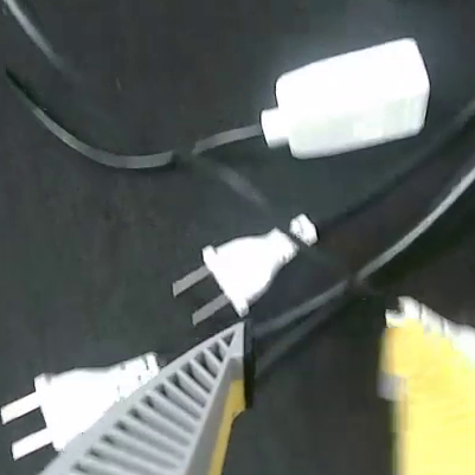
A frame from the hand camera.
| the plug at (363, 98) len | 6 cm |
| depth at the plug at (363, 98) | 17 cm |
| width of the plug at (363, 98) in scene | 3 cm |
